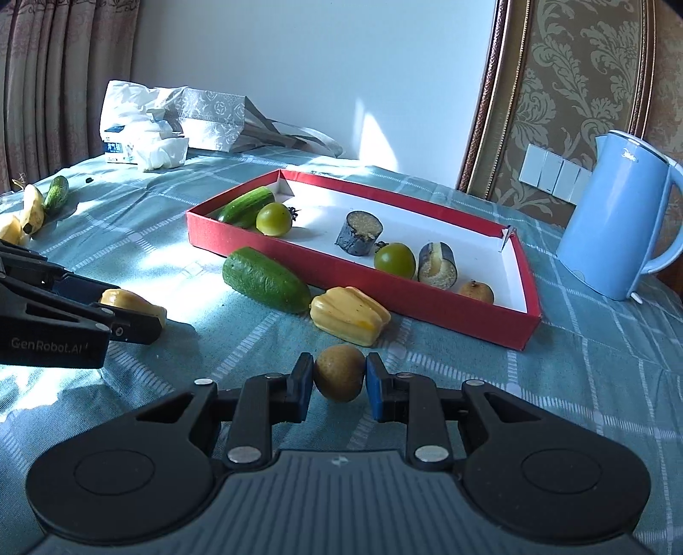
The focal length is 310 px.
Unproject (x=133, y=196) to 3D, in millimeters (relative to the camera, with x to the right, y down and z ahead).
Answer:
(-281, -120, 363)

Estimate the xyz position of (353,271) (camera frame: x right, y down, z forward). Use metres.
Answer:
(0.011, -0.009, 0.232)

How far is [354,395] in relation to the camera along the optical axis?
0.432ft

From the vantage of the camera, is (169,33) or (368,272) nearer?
(368,272)

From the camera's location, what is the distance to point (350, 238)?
0.291 meters

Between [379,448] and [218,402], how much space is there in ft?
0.332

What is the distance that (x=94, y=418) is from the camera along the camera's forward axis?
0.407 ft

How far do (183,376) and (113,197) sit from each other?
0.345 m

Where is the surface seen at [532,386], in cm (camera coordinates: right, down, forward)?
(14.3, 7.6, 19.6)

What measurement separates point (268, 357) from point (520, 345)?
0.615 feet

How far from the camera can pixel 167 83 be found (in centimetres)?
86.2

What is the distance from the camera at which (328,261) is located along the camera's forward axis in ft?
0.772

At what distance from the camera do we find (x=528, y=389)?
194mm

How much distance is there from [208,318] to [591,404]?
0.993 feet

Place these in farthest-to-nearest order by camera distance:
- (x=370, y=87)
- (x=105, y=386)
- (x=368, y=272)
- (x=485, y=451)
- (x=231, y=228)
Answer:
(x=370, y=87) > (x=231, y=228) > (x=368, y=272) > (x=105, y=386) > (x=485, y=451)

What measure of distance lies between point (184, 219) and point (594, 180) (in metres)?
0.557

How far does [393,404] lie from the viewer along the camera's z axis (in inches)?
3.66

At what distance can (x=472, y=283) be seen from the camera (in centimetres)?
24.1

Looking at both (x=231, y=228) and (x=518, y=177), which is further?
(x=518, y=177)

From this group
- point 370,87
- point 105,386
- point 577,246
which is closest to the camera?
point 105,386

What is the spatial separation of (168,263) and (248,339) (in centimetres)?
11.9

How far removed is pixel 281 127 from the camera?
0.610 m

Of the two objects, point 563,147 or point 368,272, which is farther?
point 563,147
